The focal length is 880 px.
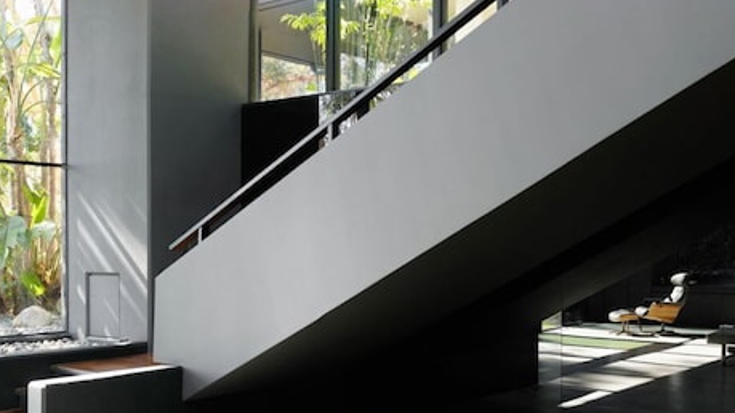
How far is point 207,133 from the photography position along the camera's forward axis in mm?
8509

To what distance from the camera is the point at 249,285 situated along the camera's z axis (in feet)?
18.3

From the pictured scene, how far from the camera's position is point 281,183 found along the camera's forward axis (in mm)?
5308

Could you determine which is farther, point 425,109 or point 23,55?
point 23,55

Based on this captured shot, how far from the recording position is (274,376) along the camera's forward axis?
6.45m

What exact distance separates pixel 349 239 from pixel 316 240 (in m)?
0.26

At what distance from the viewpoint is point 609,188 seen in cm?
498

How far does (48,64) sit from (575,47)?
6298 millimetres

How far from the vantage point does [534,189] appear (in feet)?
14.2

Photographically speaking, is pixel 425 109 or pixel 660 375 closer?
pixel 425 109

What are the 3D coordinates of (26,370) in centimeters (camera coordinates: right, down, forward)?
(-270, 130, 698)

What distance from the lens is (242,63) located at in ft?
29.1

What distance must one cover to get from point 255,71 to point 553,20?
206 inches

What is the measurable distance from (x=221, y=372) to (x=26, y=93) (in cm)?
427

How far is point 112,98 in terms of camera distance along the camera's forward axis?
8331mm

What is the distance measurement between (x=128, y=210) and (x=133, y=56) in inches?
55.6

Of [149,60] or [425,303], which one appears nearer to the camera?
[425,303]

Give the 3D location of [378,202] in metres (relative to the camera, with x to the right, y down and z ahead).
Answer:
(0.06, -0.02, 4.79)

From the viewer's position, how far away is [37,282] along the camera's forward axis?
28.0 ft

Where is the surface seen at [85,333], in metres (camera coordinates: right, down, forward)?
(-2.72, 1.23, 8.51)

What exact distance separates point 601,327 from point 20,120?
226 inches

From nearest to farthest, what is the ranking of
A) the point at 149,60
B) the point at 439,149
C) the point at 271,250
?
1. the point at 439,149
2. the point at 271,250
3. the point at 149,60

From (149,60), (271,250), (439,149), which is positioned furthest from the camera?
(149,60)
